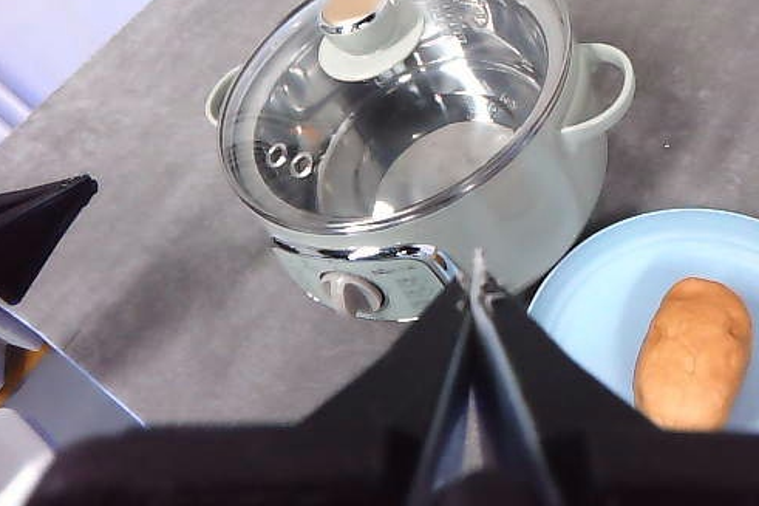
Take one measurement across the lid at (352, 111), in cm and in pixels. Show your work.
Real size ≈ 23.5 cm
Edge pixels: (229, 173), (564, 6)
Apparent size = √((564 - 229)² + (173 - 6)²) = 374 px
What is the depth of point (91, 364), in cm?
55.6
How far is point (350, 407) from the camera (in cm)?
8.2
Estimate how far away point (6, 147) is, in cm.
78.7
